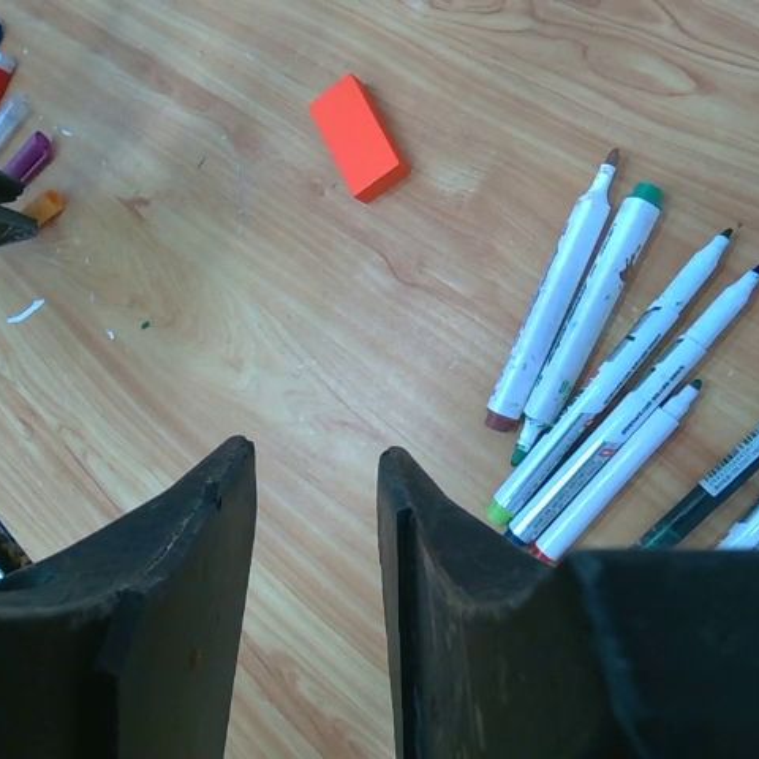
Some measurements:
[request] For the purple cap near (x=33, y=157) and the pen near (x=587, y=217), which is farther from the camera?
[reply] The purple cap.
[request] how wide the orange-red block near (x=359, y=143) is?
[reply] Around 2.6 centimetres.
